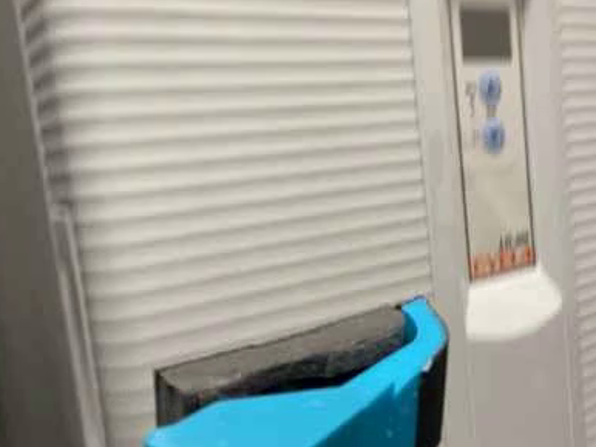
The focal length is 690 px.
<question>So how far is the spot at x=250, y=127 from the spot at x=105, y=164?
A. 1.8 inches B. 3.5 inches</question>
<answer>A</answer>
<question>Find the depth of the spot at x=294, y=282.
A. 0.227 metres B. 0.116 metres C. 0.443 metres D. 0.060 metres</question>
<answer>A</answer>
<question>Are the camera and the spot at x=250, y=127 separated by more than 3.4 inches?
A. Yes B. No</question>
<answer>A</answer>
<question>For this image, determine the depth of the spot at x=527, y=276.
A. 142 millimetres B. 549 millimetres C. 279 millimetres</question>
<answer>C</answer>
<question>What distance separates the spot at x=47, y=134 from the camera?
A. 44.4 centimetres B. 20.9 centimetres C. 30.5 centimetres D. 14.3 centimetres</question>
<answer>B</answer>
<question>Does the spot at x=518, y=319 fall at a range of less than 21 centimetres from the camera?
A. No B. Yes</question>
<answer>A</answer>
